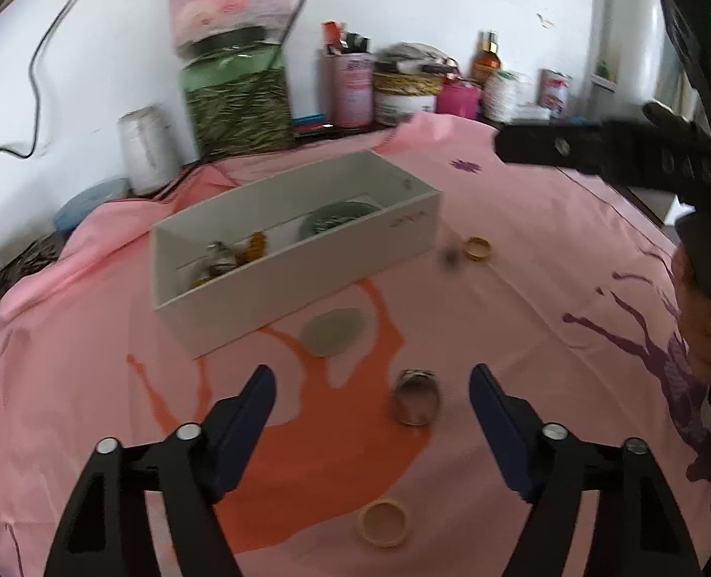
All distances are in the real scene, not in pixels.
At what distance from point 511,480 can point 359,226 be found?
5.69 inches

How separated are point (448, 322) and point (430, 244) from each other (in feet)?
0.22

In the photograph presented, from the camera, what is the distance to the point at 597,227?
9.23 inches

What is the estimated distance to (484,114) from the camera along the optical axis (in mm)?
474

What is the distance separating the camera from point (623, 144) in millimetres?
60

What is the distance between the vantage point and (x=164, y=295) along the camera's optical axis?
0.510ft

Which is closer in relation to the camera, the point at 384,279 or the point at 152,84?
the point at 384,279

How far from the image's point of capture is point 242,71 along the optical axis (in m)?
0.25

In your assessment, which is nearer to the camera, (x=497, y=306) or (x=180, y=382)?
(x=180, y=382)

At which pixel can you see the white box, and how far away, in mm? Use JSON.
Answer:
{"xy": [296, 292], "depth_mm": 179}

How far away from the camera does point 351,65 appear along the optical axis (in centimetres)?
34.9

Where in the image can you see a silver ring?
(415, 396)

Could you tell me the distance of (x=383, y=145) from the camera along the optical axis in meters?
0.34

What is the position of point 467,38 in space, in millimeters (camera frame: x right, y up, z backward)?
(201, 473, -419)

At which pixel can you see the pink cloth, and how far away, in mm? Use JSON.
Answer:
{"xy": [524, 297], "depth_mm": 183}

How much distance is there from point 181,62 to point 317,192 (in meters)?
0.31

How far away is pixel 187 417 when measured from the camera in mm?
141

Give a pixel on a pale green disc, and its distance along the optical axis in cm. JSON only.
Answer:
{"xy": [332, 330], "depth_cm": 17.7}

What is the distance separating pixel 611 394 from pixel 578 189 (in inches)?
10.42

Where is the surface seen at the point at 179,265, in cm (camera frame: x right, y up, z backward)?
(-14.0, 1.8, -21.9)

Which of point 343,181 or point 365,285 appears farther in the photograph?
point 343,181
